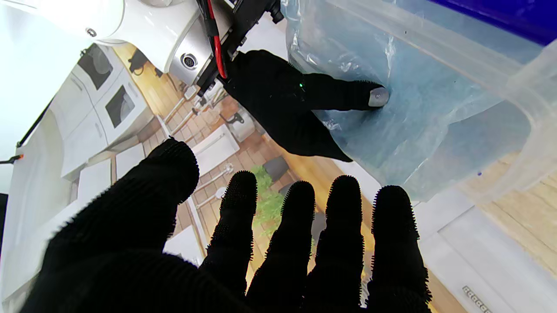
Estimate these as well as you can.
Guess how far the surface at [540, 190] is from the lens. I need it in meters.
0.218 m.
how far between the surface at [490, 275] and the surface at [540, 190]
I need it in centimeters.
Estimated: 19.5 cm.
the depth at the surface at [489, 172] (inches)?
10.7 in, roughly.
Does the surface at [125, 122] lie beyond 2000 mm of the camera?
no
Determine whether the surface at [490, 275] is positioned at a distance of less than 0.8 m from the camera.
yes
